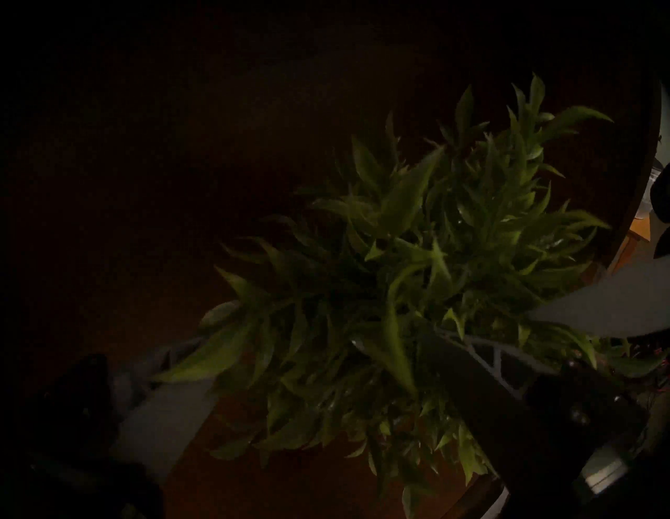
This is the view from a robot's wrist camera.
Question: Please verify whether the lens is less than 15 centimeters from pixel (x=143, y=381).
Answer: Yes.

Question: Estimate how far from the lens pixel (x=492, y=404) is. A rough figure will do.
Answer: 6 centimeters.

Question: Depth check: which is nearer the camera, pixel (x=118, y=142) or pixel (x=236, y=65)?
Answer: Pixel (x=118, y=142).

Question: Compute the norm of the vector from pixel (x=492, y=404) to pixel (x=487, y=437). A rough figure will do.
Answer: 1 centimeter.

Question: Which is nearest the camera out of pixel (x=109, y=288) and pixel (x=487, y=437)?
Answer: Pixel (x=487, y=437).

Question: Please report the distance between the lens and pixel (x=287, y=113). A rough figure will do.
Answer: 23 centimeters.

